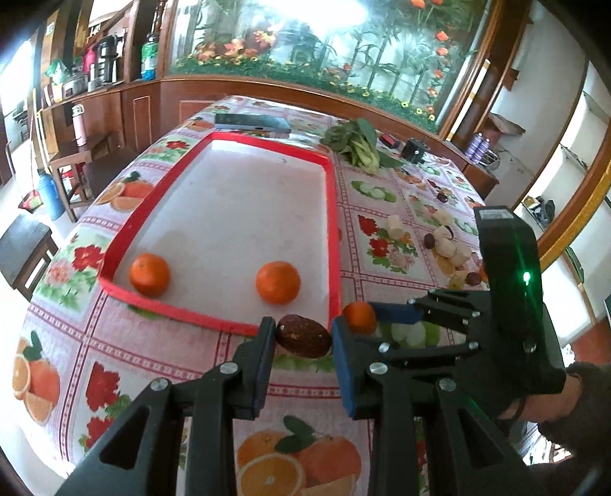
Range to the surface at (295,82)? Use centimetres. Format: JSON
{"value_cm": 100.6}

Estimate the true distance between the surface at (134,322) and the surface at (354,421). Use centimetres. Format: JSON
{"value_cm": 19.1}

For this image, determine the depth of the surface at (134,322). Use centimetres. Format: JSON
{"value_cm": 15.0}

What's the z-distance of the surface at (138,315) from the camera? Use centimetres. Format: JSON
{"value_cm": 15.5}

distance from the surface at (138,315) to the surface at (295,82)? Use centimetres. Format: JSON
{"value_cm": 134.2}

